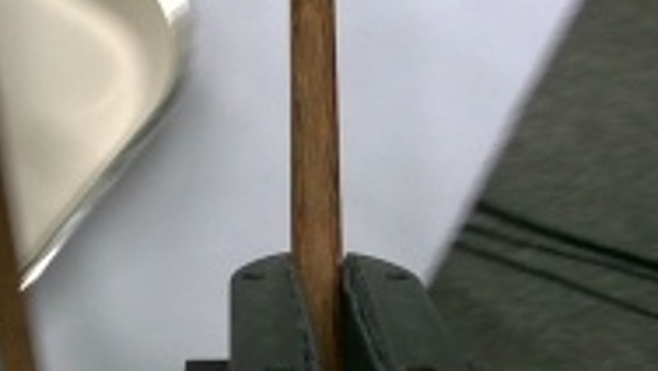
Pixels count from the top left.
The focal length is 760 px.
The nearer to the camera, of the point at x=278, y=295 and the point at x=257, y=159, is the point at x=278, y=295.
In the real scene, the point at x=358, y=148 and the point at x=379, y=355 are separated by 95 mm, point to point.
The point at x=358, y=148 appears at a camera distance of 175 mm.
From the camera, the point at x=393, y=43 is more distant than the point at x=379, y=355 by 106 mm.
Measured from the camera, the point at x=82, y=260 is 147 mm away.
